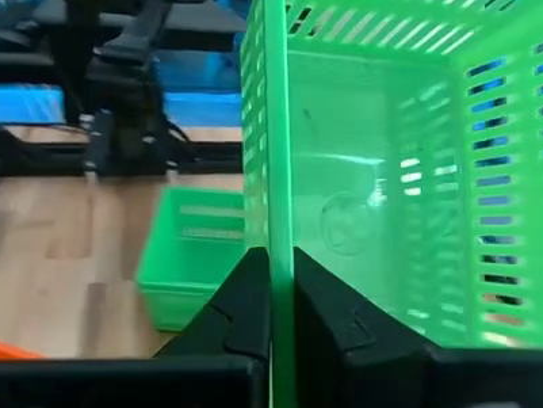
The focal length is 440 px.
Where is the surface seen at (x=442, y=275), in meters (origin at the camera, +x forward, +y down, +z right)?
(0.206, 0.032, 0.076)

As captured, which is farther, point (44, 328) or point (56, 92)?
point (56, 92)

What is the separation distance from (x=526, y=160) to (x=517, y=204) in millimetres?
18

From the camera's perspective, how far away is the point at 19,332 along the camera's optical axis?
1.111 feet

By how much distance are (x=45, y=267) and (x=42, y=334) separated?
0.085 m

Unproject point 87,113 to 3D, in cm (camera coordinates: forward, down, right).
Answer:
(86.4, -18.6, -37.7)

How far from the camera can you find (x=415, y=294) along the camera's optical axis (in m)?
0.204

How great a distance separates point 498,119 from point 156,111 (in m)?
0.459

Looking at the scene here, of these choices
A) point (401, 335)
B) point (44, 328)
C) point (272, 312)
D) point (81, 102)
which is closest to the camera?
point (401, 335)

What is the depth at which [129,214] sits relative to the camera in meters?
0.503

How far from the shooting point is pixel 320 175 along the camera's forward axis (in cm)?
19.6

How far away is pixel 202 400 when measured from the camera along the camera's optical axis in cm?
3.6

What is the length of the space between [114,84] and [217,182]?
18.2 cm

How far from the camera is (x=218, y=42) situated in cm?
92.9

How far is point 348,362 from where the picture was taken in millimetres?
59

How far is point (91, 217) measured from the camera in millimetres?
486

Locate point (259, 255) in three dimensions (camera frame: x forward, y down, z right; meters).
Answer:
(0.100, 0.012, -0.003)

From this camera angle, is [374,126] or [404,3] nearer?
[404,3]

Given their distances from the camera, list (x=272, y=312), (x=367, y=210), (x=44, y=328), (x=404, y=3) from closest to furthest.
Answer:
1. (x=272, y=312)
2. (x=404, y=3)
3. (x=367, y=210)
4. (x=44, y=328)

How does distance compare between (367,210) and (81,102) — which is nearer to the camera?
(367,210)

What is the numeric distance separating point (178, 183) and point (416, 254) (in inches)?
16.55

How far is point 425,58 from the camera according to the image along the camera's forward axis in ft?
0.698

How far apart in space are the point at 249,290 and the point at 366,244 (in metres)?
0.129
